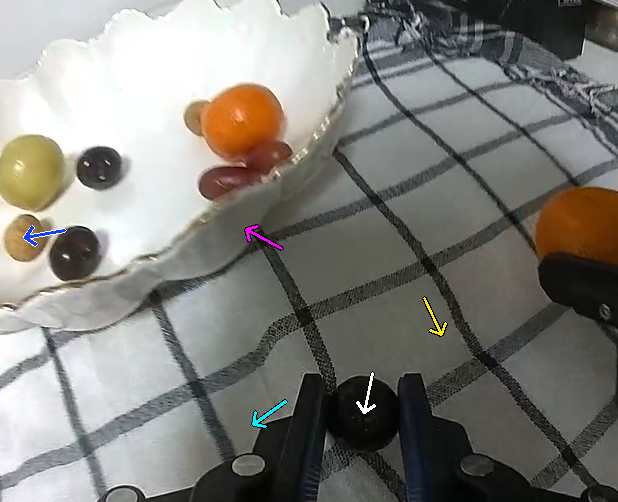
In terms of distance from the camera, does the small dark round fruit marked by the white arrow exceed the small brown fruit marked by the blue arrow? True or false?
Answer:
False
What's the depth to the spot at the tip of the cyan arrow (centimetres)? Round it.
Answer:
15 cm
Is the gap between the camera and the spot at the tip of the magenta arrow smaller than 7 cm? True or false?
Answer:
False
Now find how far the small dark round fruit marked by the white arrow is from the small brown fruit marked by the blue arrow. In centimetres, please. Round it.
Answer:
20 cm
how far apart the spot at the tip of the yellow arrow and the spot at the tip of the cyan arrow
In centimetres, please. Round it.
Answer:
8 cm
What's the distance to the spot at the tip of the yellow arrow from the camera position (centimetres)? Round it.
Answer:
17 cm
